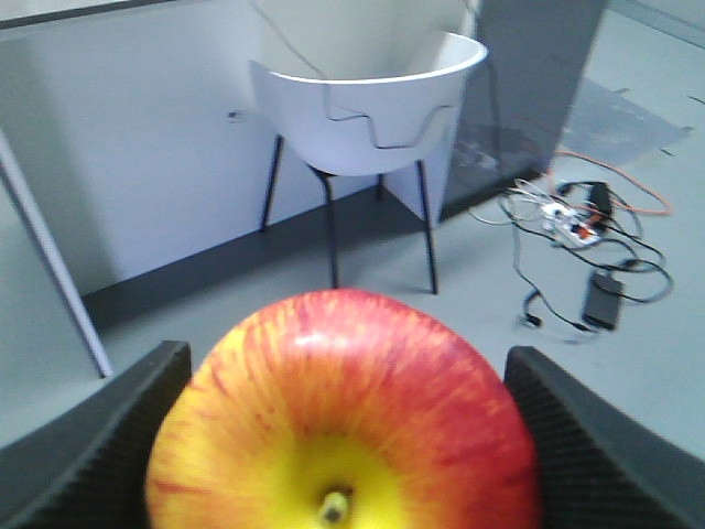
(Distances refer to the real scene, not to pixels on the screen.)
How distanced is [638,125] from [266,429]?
2.839 metres

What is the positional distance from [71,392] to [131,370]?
1.501 metres

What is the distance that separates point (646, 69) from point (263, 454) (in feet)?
11.208

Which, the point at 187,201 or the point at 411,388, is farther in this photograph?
the point at 187,201

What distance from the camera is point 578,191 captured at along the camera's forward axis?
2119 millimetres

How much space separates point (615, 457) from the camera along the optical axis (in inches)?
2.99

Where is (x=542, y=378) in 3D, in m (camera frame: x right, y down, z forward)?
(0.035, 0.024, 0.099)

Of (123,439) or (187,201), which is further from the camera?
(187,201)

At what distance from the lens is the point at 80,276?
160.8 cm

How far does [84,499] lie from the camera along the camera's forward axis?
0.074 m

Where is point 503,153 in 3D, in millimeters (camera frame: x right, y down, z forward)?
(552, -338, 1954)

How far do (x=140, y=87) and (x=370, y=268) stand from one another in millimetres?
864

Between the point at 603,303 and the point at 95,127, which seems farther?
the point at 603,303

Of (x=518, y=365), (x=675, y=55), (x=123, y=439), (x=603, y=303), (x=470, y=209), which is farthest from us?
(x=675, y=55)

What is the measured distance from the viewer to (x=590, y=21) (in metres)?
1.737

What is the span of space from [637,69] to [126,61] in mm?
2693

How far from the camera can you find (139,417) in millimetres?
93

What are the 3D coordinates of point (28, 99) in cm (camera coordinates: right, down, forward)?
(-70.6, -32.6, 120.3)

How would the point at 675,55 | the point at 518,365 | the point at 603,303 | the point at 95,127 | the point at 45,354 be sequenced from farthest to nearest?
the point at 675,55 > the point at 603,303 > the point at 45,354 > the point at 95,127 > the point at 518,365

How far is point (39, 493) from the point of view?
6.8 centimetres

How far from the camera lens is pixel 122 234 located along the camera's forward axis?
1596 millimetres

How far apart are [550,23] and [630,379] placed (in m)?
1.059

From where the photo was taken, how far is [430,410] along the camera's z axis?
0.311 ft
